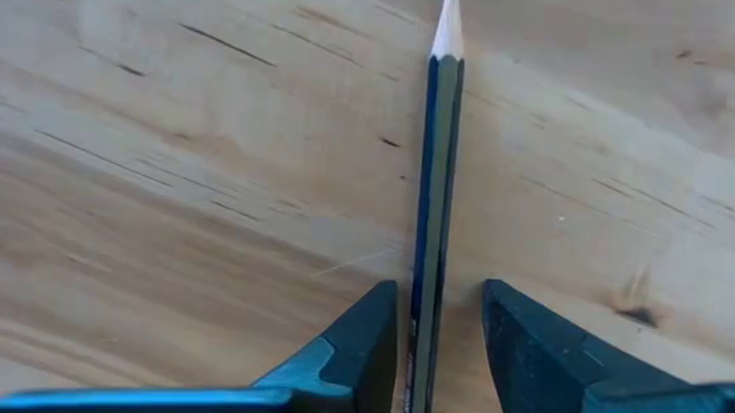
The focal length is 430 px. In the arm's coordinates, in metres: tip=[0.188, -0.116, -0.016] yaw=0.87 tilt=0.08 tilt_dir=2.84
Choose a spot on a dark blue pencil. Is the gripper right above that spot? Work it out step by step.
Dark blue pencil: pixel (430, 211)
Where the gripper would land: (446, 297)
Offset right in the image ~ -0.005 m
Offset up in the image ~ 0.023 m
Image right, in the arm's axes = (cos(yaw), sin(yaw)) = (cos(0.87), sin(0.87)) = (0.645, 0.764)
Image up, in the arm's axes = (-sin(yaw), cos(yaw)) = (-0.764, 0.645)
Move = offset right * image right + offset up * image up = -0.005 * (0.645, 0.764) + 0.023 * (-0.764, 0.645) = (-0.021, 0.011) m
Target = tip + move = (0.188, -0.116) + (-0.021, 0.011) = (0.167, -0.105) m
Length of the move = sqrt((-0.021)**2 + 0.011**2) = 0.024 m
Lined up (within 0.02 m)? 0.024 >= 0.02, so no
